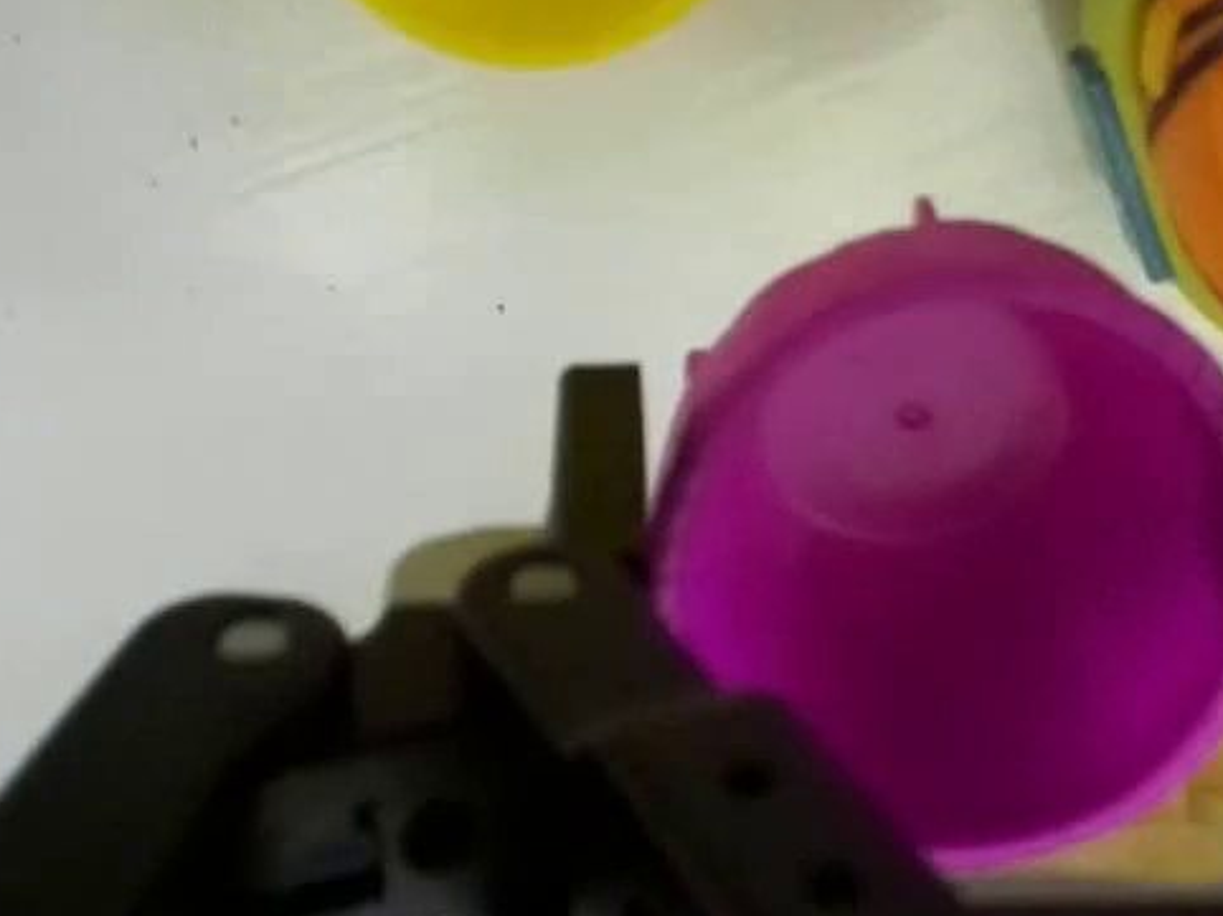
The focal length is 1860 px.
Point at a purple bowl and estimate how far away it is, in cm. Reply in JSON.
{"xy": [967, 572], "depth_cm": 20.1}
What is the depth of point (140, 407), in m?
0.301
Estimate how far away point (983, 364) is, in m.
0.198
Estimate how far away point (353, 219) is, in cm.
28.6
